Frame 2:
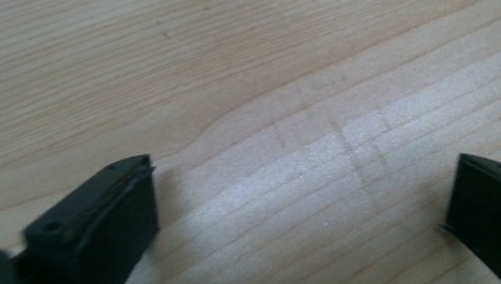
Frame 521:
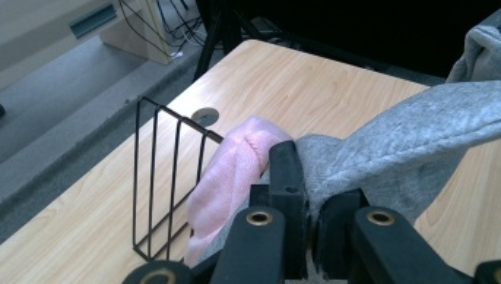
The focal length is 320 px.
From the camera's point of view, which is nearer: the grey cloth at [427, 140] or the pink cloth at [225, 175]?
the grey cloth
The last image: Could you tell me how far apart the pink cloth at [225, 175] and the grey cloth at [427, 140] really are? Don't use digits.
one hundred seventy millimetres
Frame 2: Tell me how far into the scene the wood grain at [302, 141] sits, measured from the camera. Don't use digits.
one hundred two millimetres
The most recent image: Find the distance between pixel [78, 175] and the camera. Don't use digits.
one thousand two hundred ninety-five millimetres
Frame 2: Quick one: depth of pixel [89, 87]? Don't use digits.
one hundred twelve millimetres
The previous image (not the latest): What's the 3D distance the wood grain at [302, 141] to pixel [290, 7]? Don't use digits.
fifty-two millimetres
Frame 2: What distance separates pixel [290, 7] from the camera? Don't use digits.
one hundred seventeen millimetres
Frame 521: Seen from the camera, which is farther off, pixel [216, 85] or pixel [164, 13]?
pixel [164, 13]
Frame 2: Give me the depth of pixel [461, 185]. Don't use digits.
seventy-seven millimetres
